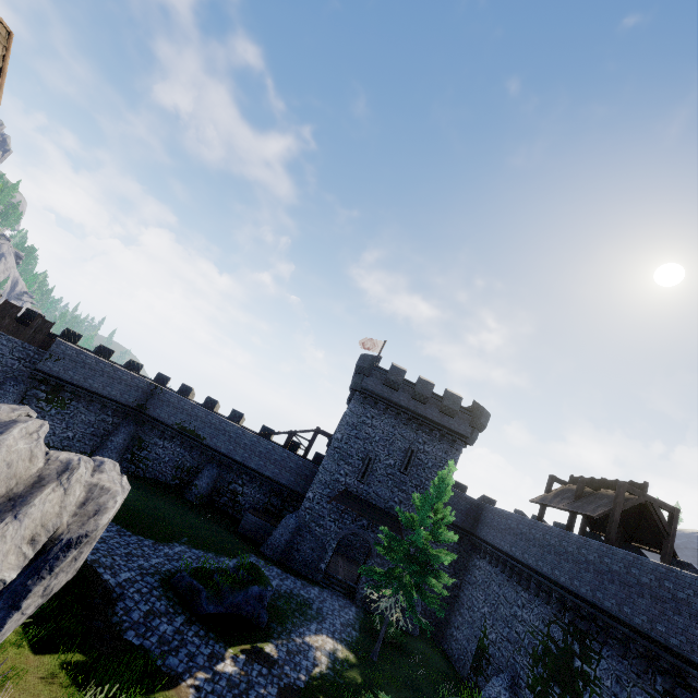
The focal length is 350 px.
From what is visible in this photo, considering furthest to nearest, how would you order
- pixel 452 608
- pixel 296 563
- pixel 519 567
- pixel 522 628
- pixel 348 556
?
pixel 348 556 → pixel 452 608 → pixel 296 563 → pixel 519 567 → pixel 522 628

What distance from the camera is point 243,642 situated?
14148 millimetres

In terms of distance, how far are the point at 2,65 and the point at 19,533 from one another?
30.8ft

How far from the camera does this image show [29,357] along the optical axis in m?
26.2

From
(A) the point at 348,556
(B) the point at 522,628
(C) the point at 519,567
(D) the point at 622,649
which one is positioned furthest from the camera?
(A) the point at 348,556

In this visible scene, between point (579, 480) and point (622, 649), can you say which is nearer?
point (622, 649)

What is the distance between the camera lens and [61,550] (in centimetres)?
577

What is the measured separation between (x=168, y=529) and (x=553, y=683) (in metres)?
21.3

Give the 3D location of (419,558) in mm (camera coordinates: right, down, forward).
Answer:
(3672, 10960, 18219)

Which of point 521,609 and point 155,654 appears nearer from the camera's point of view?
point 155,654

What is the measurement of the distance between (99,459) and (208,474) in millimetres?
23800

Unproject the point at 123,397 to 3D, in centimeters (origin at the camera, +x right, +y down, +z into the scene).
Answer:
(-1946, 419, 3016)

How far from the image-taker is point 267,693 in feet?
40.2

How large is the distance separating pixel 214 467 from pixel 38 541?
27.0m

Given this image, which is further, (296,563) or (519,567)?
(296,563)

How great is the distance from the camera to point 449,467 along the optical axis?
20516 millimetres

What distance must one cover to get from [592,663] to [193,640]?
645 inches

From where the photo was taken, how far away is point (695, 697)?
36.3ft

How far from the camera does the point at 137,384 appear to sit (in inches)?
1212

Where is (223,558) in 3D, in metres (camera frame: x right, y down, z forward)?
(-7.47, 12.44, 20.69)

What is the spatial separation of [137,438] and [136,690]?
24.9m

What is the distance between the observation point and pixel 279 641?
15.5 m

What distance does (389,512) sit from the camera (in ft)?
88.3
